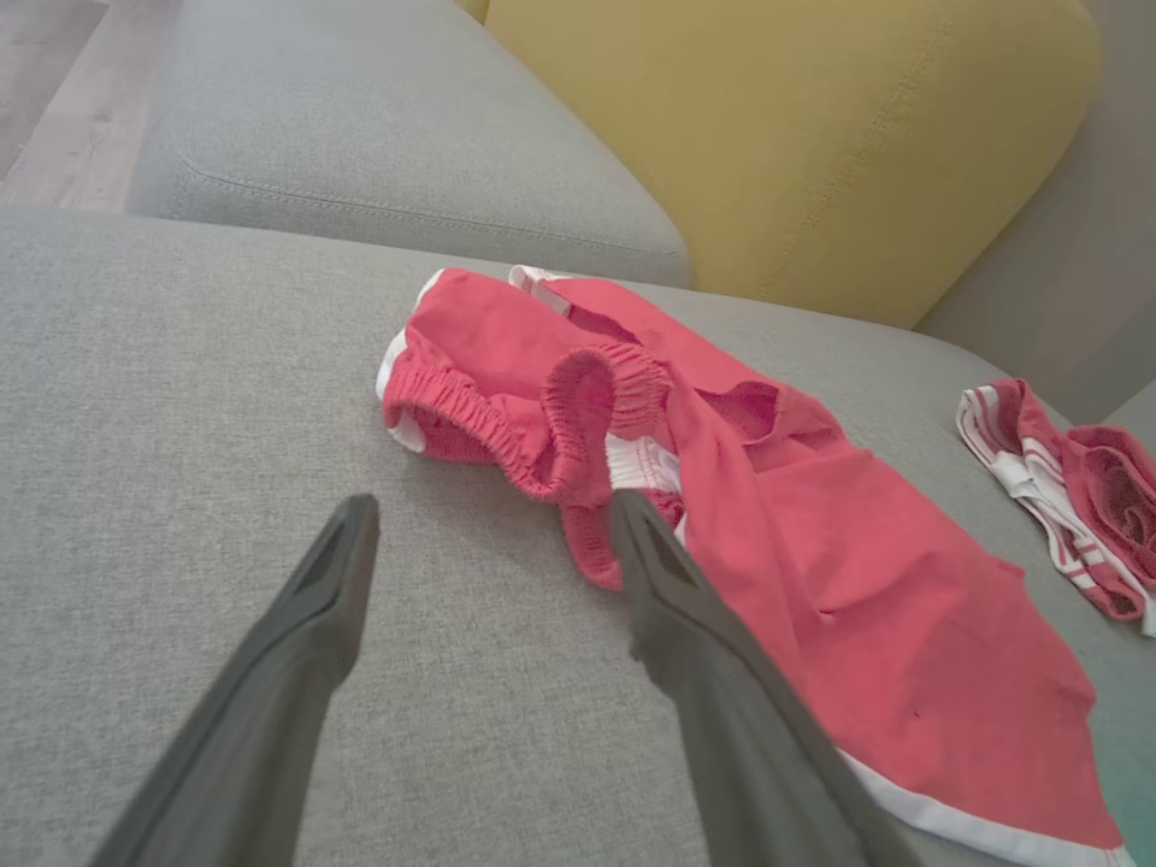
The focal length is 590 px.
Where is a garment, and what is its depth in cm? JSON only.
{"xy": [927, 688], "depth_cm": 22.0}
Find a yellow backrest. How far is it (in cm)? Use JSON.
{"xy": [842, 130], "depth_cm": 55.1}
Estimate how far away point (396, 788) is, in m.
0.158
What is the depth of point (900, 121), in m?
0.526
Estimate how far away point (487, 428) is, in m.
0.200
